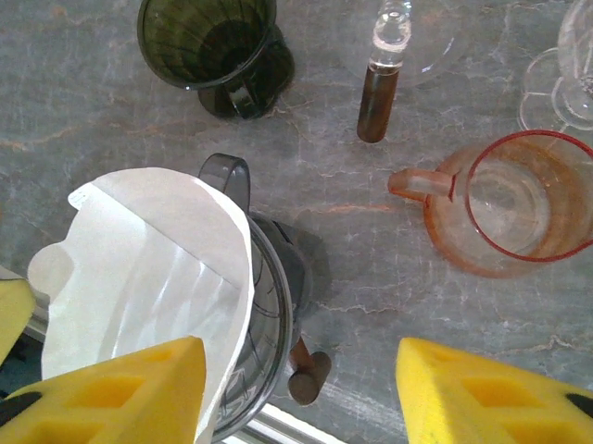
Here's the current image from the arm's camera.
1. If this photo were cut into a left photo and a right photo, which one, left or right, would the white paper coffee filter at (x=148, y=268) mostly fit into?
(a) right
(b) left
b
2. Which edge of the image, right or left, should be trimmed inward to remove the brown peg at (x=306, y=370) while keeping the dark green dripper at (x=208, y=42)?
(a) right
(b) left
a
3. Gripper's leading side when heading for the white paper coffee filter at (x=148, y=268), camera view: left or right?
(a) right
(b) left
b
4. If I put my fingers on the right side of the brown handle at (x=378, y=88), from the camera's view, are they between the brown handle at (x=378, y=88) and the dark green dripper at (x=208, y=42)?
(a) yes
(b) no
b
5. Which way should the camera turn, right or left, for the orange-pink dripper at (x=519, y=203) to leave the frame before whatever is at the centre of the current view does?
(a) left
(b) right
a
6. Would pulling the brown handle at (x=378, y=88) toward the orange-pink dripper at (x=519, y=203) mean dragging it to the right in the image?
(a) yes
(b) no
a
